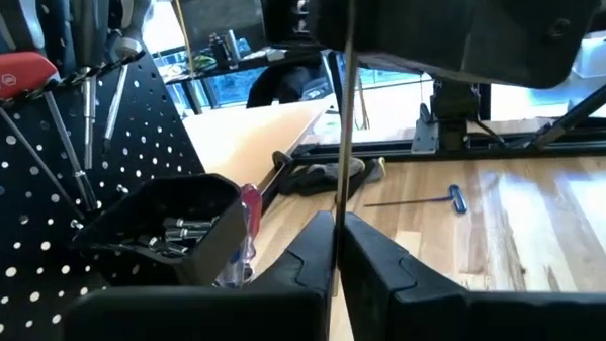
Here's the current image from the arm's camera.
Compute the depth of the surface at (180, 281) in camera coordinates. Around 22.2cm.
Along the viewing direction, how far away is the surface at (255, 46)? Close to 238.0cm.
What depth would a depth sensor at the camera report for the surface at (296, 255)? The camera is 7.3cm from the surface at (296, 255).
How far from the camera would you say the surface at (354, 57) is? About 6.6cm.
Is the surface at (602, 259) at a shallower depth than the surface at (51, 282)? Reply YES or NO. NO
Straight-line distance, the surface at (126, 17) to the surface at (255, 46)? About 221.9cm, straight-line.
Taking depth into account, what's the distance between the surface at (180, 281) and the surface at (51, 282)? Close to 10.8cm.
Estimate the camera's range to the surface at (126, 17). I'd say 30.5cm.
